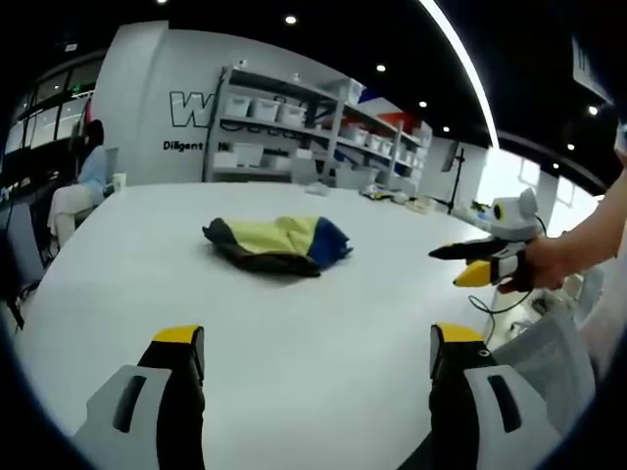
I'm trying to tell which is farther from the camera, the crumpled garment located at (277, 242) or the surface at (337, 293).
The crumpled garment located at (277, 242).
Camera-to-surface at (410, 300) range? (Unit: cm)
35.8 cm.
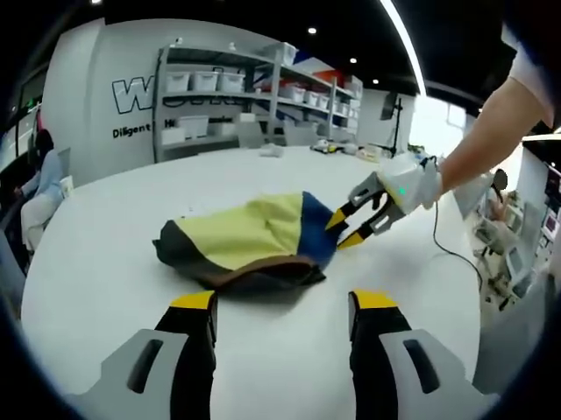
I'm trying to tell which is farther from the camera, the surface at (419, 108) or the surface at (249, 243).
The surface at (419, 108).
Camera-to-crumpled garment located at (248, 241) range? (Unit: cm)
26.4 cm.
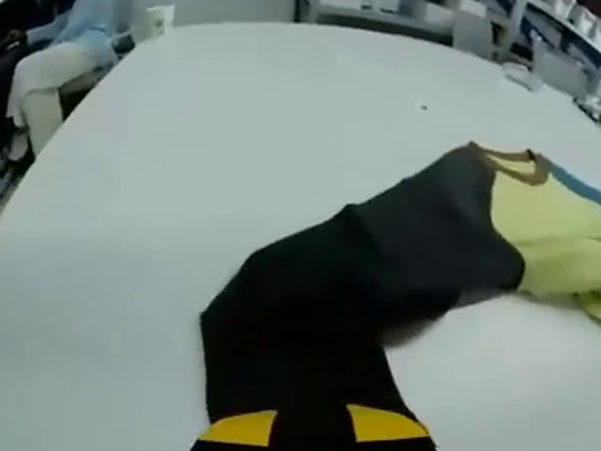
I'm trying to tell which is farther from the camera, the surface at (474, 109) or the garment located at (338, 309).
The surface at (474, 109).
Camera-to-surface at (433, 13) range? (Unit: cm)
177.8 cm.
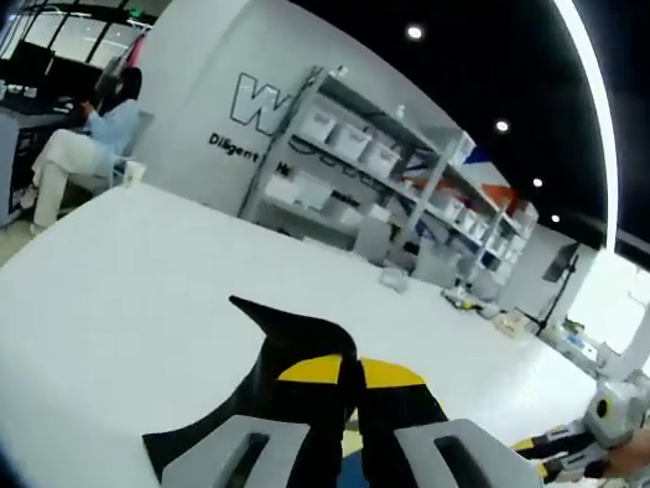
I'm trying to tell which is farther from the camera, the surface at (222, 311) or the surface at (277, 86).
The surface at (277, 86).
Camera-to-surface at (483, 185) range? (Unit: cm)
381.3 cm.
